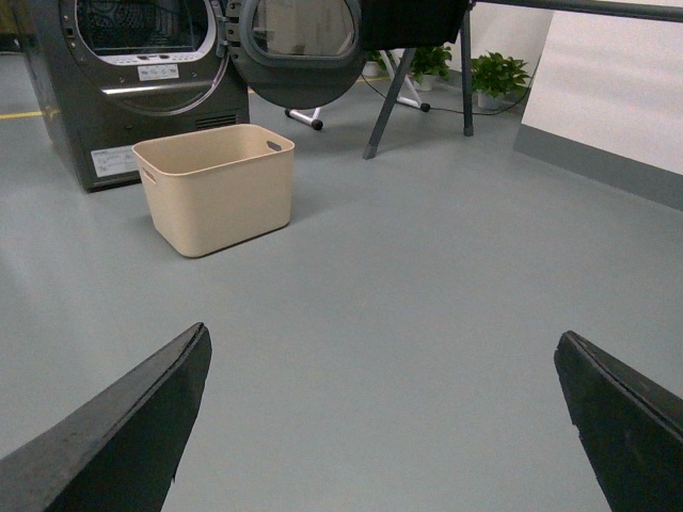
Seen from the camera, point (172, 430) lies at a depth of 83 mm.
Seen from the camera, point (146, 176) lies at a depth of 1100 mm.
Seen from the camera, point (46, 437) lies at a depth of 65 mm.
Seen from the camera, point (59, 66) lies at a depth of 1157 mm.
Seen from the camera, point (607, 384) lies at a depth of 82 mm.
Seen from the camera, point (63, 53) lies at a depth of 1149 mm.
